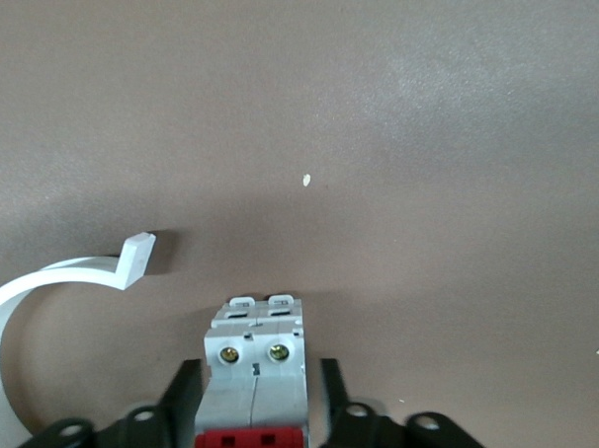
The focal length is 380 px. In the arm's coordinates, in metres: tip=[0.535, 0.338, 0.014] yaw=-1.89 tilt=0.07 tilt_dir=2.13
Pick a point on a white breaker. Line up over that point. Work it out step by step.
White breaker: pixel (255, 386)
Where the gripper would land: (259, 377)
Error right in the image ≈ 0.002 m
Error up in the image ≈ 0.013 m, ignoring height (the point only appears below the landing spot because of the viewpoint)
Image right, in the arm's axes = (cos(yaw), sin(yaw)) = (cos(-1.89), sin(-1.89)) = (-0.314, -0.949)
Image up, in the arm's axes = (-sin(yaw), cos(yaw)) = (0.949, -0.314)
Move = error right · image right + error up · image up = 0.002 · (-0.314, -0.949) + 0.013 · (0.949, -0.314) = (0.012, -0.006) m
Target = tip + move = (0.535, 0.338) + (0.012, -0.006) = (0.547, 0.332) m
Distance to move = √(0.012² + (-0.006)²) = 0.013 m
Lined up before the move (within 0.02 m)? 0.013 < 0.02, so yes
